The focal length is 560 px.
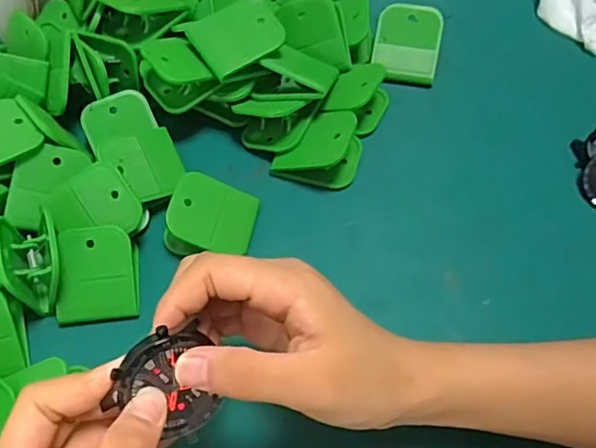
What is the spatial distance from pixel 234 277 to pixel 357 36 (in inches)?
9.82

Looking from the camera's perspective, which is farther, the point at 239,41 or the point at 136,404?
the point at 239,41

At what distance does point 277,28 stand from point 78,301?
0.701 feet

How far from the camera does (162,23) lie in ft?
1.30

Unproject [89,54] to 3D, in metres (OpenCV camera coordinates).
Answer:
(-0.139, -0.113, 0.366)

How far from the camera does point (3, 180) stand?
338mm

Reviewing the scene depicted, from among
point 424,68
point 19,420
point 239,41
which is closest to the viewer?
point 19,420

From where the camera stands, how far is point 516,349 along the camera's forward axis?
0.27 metres

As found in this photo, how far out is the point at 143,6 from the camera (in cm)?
38.0

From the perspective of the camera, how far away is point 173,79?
0.36 metres

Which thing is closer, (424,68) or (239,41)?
(239,41)

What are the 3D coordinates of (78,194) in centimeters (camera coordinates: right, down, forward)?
(-13.4, -1.8, 33.4)

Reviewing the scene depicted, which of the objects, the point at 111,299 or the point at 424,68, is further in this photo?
the point at 424,68

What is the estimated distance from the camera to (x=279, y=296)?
0.23m

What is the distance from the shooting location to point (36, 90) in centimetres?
38.0

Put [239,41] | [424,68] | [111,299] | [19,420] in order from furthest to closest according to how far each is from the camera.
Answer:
[424,68], [239,41], [111,299], [19,420]

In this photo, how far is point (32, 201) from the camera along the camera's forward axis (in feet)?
1.11

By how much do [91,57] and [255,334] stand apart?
8.70 inches

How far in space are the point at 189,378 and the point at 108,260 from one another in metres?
0.14

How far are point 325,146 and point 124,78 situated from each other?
0.16 meters

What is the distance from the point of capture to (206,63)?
363 millimetres

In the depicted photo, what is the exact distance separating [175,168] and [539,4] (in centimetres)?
31.1

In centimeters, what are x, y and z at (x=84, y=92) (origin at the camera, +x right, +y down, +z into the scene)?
(-15.2, -9.3, 39.0)
